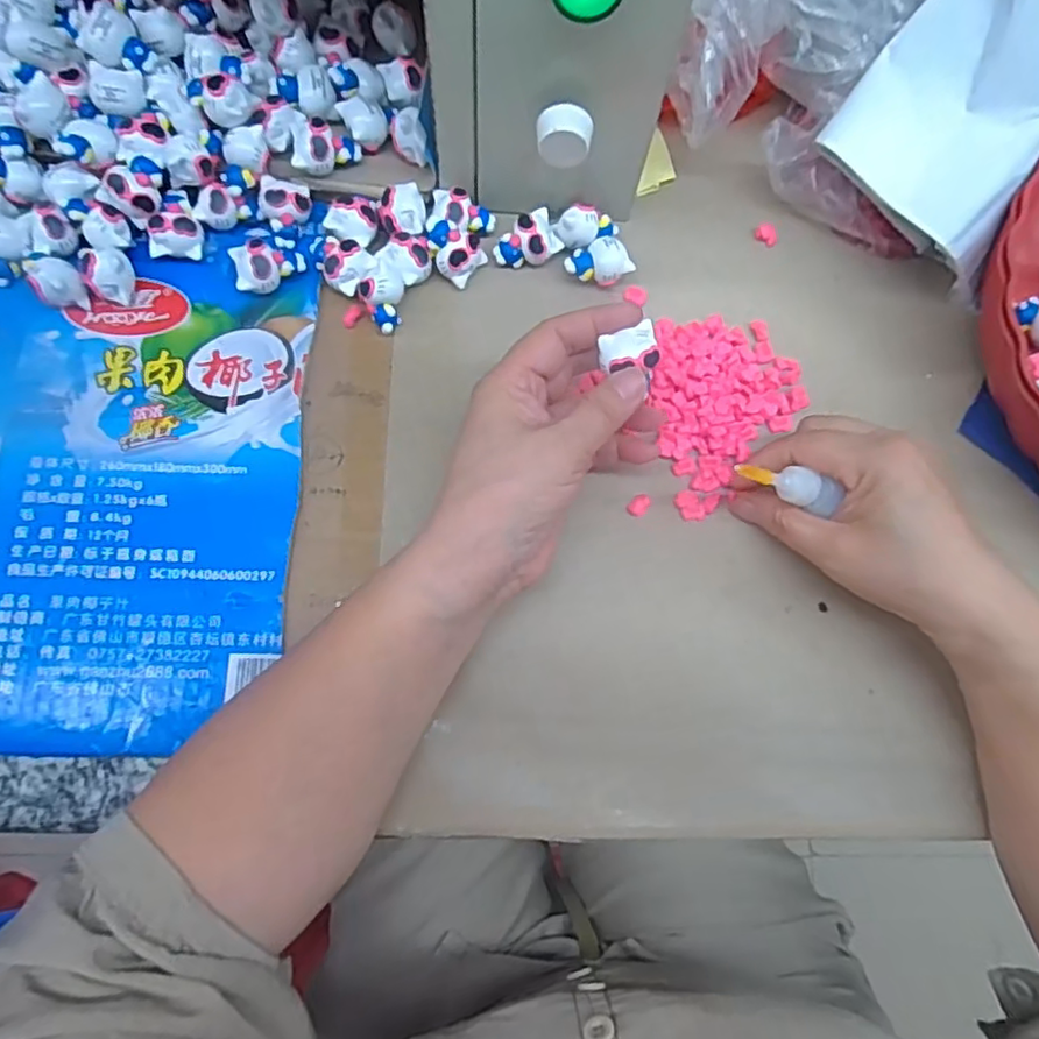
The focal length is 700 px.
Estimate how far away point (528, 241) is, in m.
0.37
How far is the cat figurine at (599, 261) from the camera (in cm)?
37.7
